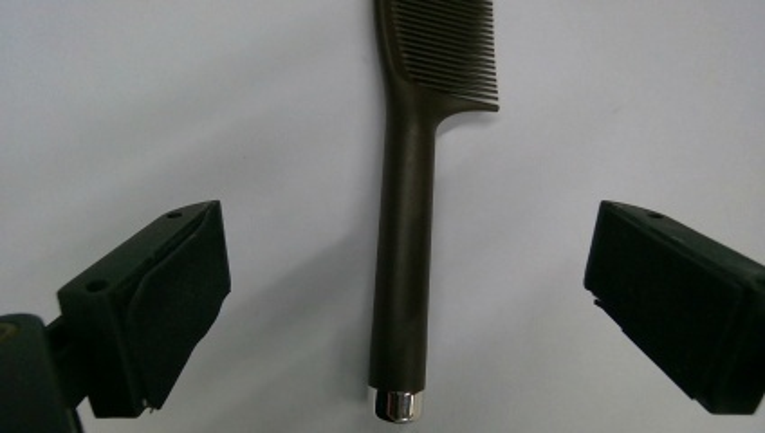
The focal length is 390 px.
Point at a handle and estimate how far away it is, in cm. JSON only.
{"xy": [399, 322], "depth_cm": 12.7}
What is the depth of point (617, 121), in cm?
17.1
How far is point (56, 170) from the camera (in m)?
0.133
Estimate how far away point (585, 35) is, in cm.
17.3
